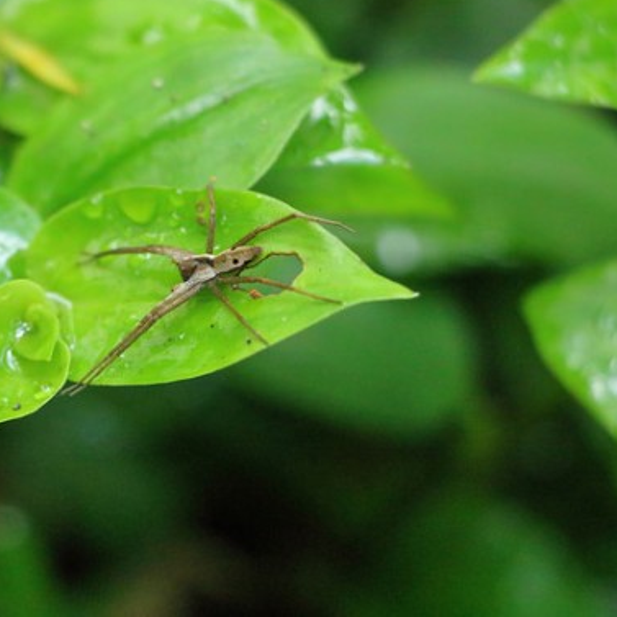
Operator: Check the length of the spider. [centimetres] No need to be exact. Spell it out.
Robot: Four centimetres
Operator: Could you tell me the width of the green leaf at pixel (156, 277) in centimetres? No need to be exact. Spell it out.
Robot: Two centimetres
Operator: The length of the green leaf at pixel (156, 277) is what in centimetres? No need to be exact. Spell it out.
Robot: Five centimetres
